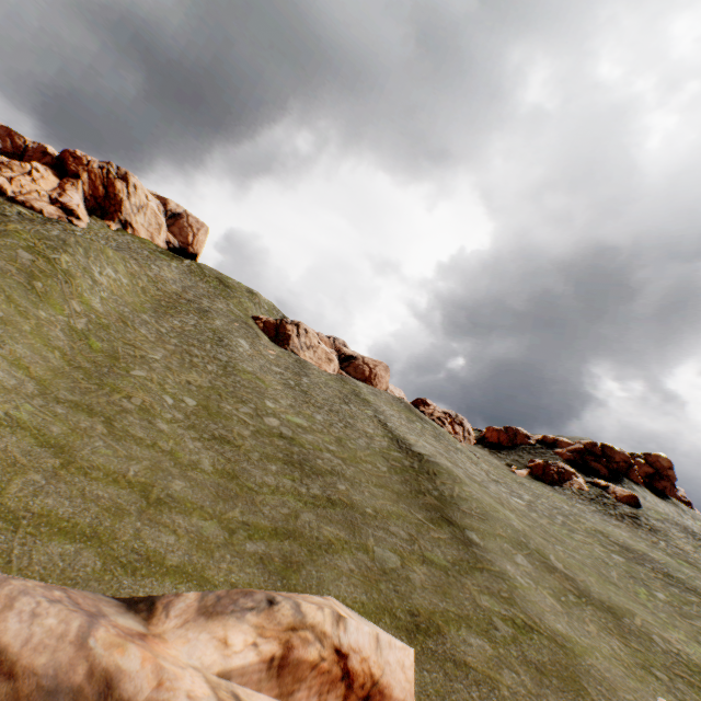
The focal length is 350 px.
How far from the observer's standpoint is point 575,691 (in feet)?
35.1

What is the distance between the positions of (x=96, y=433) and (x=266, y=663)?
12208 mm

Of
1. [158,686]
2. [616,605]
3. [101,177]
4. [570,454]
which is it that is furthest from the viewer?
[101,177]

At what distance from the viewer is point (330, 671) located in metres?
6.98

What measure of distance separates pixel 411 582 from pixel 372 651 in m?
6.22

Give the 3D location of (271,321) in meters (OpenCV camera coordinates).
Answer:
(-13.23, -4.83, 58.38)

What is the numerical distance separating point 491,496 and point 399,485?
32.8ft

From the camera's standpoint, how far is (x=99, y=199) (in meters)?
57.7

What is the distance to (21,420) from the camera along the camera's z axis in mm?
12461

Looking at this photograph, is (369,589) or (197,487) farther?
(197,487)

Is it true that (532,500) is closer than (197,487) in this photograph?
No

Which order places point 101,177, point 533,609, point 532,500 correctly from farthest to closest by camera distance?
1. point 101,177
2. point 532,500
3. point 533,609

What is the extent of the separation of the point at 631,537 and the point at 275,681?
4155cm

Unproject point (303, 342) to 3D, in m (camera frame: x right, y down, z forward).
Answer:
(-7.59, -1.34, 57.12)

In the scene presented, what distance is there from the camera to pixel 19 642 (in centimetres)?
427

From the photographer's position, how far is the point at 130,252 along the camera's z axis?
2009 inches

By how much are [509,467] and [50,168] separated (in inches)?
3283

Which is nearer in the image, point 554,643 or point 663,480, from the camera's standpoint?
point 554,643

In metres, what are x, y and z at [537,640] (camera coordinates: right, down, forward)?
(6.58, 10.21, 12.35)

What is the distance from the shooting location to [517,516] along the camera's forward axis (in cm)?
2641

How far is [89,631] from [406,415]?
4187 cm

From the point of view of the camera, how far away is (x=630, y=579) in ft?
76.6

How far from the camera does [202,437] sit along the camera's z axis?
18.8 metres
